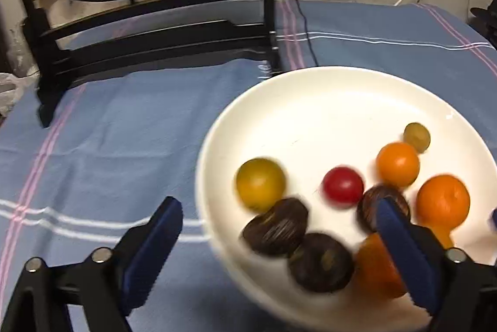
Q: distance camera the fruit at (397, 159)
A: 0.188 meters or so.
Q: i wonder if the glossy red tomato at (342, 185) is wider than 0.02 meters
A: Yes
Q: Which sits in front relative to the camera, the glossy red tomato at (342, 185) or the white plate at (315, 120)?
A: I'd say the glossy red tomato.
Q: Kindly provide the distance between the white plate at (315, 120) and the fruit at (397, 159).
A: The distance is about 0.096 meters.
